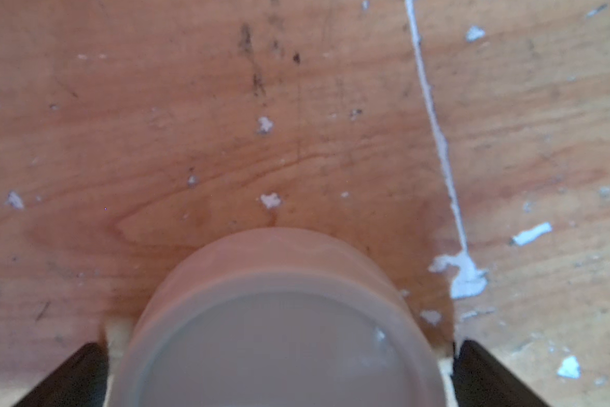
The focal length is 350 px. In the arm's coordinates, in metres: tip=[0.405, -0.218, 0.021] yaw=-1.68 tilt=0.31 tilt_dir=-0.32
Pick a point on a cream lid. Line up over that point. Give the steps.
Cream lid: at (276, 379)
Where the gripper would land: (276, 360)
Offset right in the image ≈ -0.001 m
Offset up in the image ≈ 0.008 m (as if seen from straight overhead; perspective puts the point's pixel below the landing spot)
Image right, in the arm's axes = (cos(yaw), sin(yaw)) = (cos(-1.68), sin(-1.68)) = (-0.109, -0.994)
Image up, in the arm's axes = (-sin(yaw), cos(yaw)) = (0.994, -0.109)
Move = offset right * image right + offset up * image up = -0.001 * (-0.109, -0.994) + 0.008 * (0.994, -0.109) = (0.008, 0.000) m
New position = tip + move = (0.405, -0.218) + (0.008, 0.000) = (0.413, -0.218) m
Distance to move = sqrt(0.008^2 + 0.000^2) = 0.008 m
Lined up already (within 0.02 m)? 0.008 < 0.02, so yes
